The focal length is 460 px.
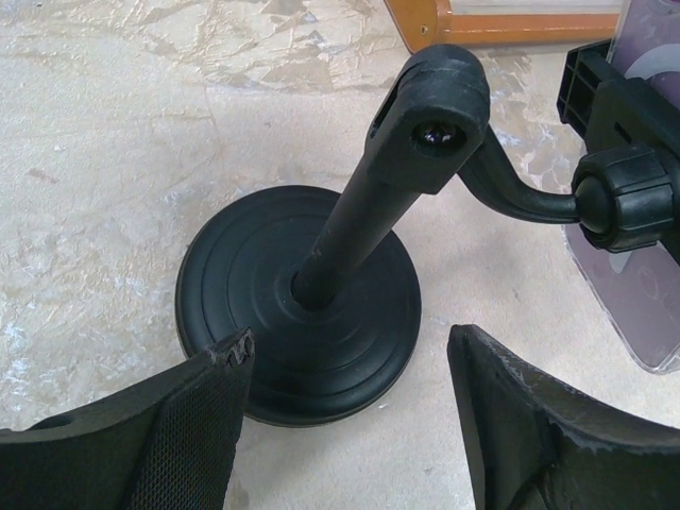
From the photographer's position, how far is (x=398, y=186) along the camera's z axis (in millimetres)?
103

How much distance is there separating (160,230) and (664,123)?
0.196 m

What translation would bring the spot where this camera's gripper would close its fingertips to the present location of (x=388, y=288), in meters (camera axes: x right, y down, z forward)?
(0.016, -0.011, 0.068)

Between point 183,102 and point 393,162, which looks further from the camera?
point 183,102

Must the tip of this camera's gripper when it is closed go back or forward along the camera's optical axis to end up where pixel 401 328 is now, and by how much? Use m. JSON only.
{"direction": "forward", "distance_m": 0.064}

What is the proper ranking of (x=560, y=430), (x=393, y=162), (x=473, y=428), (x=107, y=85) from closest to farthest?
(x=560, y=430) → (x=393, y=162) → (x=473, y=428) → (x=107, y=85)

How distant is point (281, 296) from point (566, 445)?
14.5 cm

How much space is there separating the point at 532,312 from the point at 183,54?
0.783 feet

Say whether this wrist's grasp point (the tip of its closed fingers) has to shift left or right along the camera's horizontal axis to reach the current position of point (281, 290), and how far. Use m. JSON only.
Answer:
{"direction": "left", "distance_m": 0.032}

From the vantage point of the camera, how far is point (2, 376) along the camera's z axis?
181 mm

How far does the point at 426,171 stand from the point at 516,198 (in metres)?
0.029

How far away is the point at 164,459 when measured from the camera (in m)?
0.090

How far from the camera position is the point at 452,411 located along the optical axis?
218mm

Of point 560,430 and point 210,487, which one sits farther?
point 210,487

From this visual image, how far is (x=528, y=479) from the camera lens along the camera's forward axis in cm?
8.5

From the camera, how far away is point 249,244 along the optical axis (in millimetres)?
206

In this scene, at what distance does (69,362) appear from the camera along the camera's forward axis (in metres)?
0.188

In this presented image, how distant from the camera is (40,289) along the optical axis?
19.5 cm

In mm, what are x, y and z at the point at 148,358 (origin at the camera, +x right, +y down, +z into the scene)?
(-78, 43, 195)

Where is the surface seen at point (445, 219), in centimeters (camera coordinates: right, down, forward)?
(6.1, -2.0, 25.8)

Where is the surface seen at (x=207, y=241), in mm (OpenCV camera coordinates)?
(-56, -6, 204)

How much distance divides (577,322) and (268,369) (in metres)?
0.181

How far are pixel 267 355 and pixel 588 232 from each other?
13.1cm

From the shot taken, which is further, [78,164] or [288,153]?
[288,153]

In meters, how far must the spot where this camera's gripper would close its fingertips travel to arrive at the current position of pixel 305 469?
0.081

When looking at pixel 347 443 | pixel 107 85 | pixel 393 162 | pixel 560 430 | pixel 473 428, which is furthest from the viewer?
pixel 107 85

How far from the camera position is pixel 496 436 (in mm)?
107
